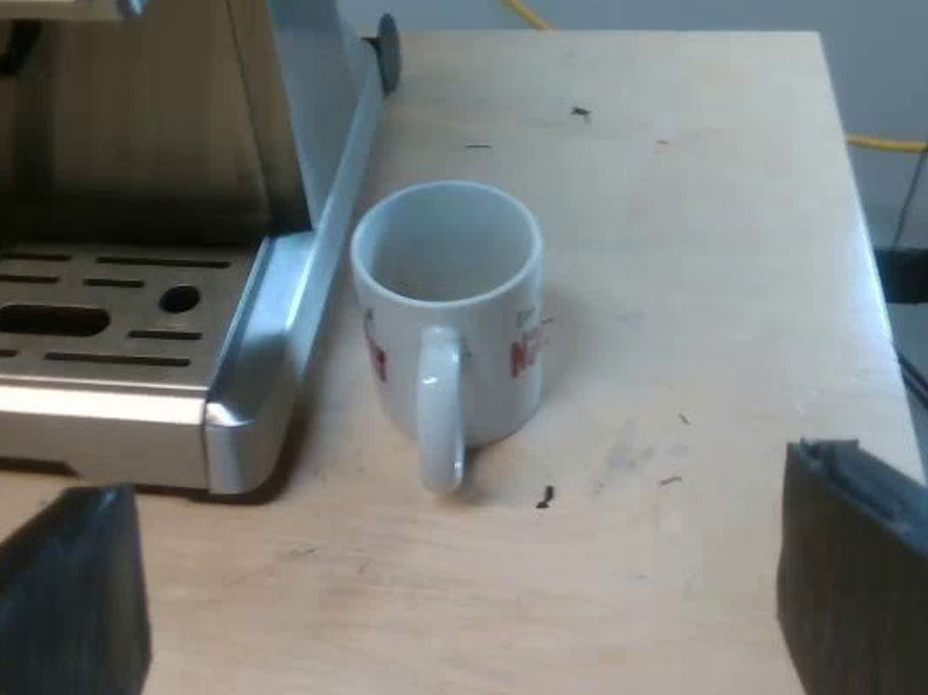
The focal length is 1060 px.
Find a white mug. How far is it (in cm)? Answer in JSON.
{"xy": [450, 316], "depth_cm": 43.0}
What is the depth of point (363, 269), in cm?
44.5
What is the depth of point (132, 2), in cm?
33.6
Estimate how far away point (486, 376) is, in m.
0.458
